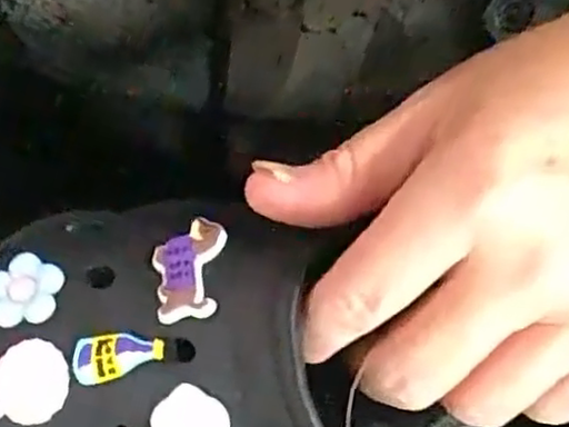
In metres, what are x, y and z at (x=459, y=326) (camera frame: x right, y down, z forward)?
(0.041, 0.027, 0.182)

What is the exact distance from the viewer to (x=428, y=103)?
20.4 cm

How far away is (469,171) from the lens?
0.173 meters

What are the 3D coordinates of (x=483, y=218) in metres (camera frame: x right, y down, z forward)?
(0.043, 0.002, 0.173)

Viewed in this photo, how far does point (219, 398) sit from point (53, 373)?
0.165ft

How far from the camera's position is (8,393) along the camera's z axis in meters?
0.202

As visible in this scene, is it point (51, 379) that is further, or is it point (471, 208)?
point (51, 379)

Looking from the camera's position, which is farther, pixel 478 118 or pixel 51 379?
pixel 51 379

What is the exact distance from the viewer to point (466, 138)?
0.180 meters

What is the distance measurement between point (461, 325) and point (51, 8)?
0.210 m

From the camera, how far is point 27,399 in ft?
0.662

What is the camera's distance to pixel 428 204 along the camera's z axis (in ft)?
0.581

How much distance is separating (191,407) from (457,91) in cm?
10.5

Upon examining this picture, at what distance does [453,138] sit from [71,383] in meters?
0.120

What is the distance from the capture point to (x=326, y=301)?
189 millimetres

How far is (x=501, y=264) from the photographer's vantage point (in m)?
0.176

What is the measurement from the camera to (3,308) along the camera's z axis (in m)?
0.209

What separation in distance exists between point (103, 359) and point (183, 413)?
0.091 ft

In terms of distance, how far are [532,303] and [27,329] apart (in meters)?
0.134

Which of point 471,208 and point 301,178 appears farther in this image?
point 301,178

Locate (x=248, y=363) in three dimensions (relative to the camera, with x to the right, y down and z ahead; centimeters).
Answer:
(-0.9, 3.9, 19.2)
